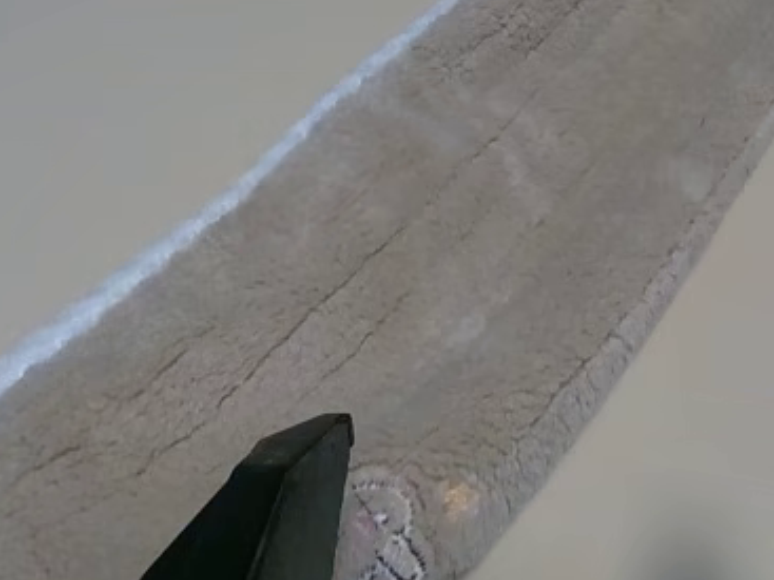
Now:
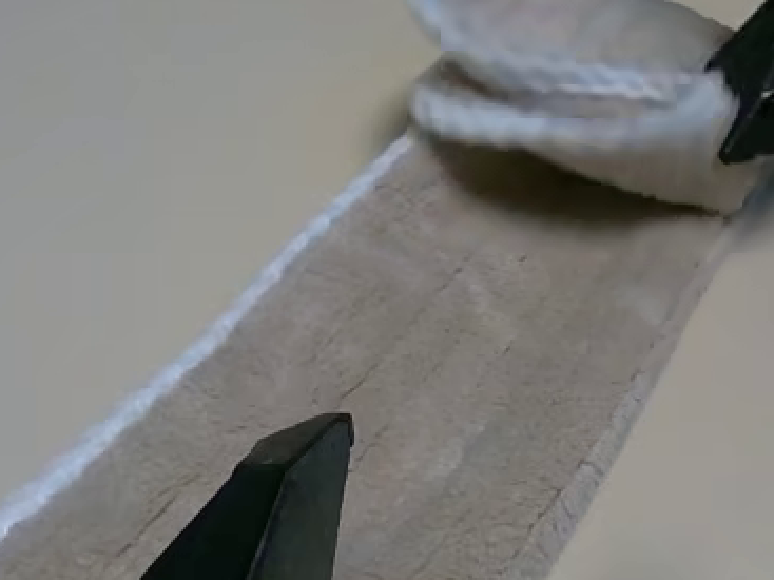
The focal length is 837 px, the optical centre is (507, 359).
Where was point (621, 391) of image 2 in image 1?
[657, 268]
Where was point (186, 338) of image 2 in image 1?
[209, 195]
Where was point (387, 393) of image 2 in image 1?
[410, 255]
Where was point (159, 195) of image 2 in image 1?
[188, 53]
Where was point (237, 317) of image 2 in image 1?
[261, 175]
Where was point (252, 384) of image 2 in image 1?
[272, 241]
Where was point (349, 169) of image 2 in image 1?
[386, 34]
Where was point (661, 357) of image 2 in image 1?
[702, 237]
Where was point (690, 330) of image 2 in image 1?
[736, 211]
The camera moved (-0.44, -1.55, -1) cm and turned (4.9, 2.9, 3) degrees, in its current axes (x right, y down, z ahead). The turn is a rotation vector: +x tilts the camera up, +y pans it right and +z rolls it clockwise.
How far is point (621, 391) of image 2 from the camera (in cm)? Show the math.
In image 1: (657, 268)
Lens distortion: small
With the camera's turn undone = (657, 268) rotated by (-4.9, -2.9, -3) degrees = (610, 334)
Parallax in y = 334 - 391 = -57 px
Pixels from centre = 334 - 359 = -25 px
Depth = (focal length × move down - pixels from centre × move ahead) / parallax = (837 × (-1.55) - (-25) × (-1)) / (-57) = (-1297.35 - 25) / (-57) = -1322.35 / (-57) = 23.2 cm
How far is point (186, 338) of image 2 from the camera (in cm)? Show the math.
In image 1: (209, 195)
Lens distortion: small
With the camera's turn undone = (209, 195) rotated by (-4.9, -2.9, -3) degrees = (158, 283)
Parallax in y = 283 - 338 = -55 px
Pixels from centre = 283 - 359 = -76 px
Depth = (focal length × move down - pixels from centre × move ahead) / parallax = (837 × (-1.55) - (-76) × (-1)) / (-55) = (-1297.35 - 76) / (-55) = -1373.35 / (-55) = 25.0 cm
